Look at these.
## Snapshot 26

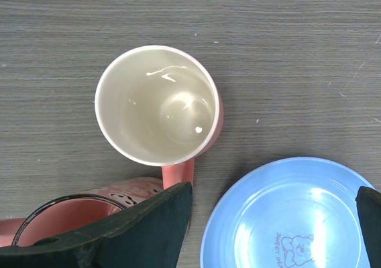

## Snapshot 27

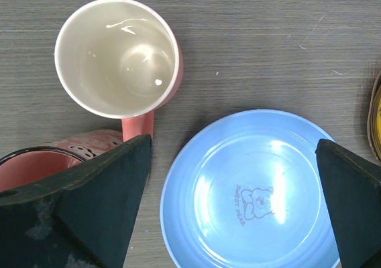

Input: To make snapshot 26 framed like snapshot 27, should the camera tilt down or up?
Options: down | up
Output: down
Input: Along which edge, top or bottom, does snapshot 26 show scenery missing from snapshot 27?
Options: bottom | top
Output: top
